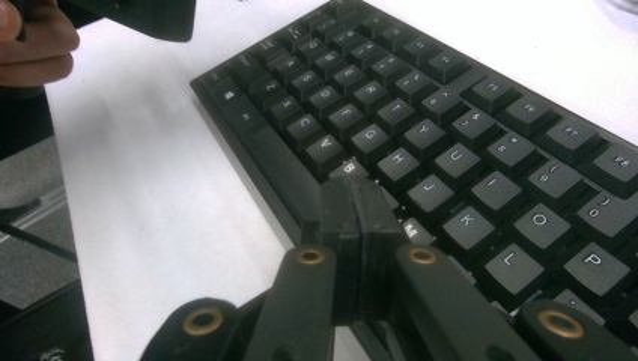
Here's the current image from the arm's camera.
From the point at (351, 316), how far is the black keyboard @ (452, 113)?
Approximately 10.9 centimeters.
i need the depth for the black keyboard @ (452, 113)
Approximately 14.9 centimeters.
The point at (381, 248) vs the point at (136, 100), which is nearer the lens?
The point at (381, 248).
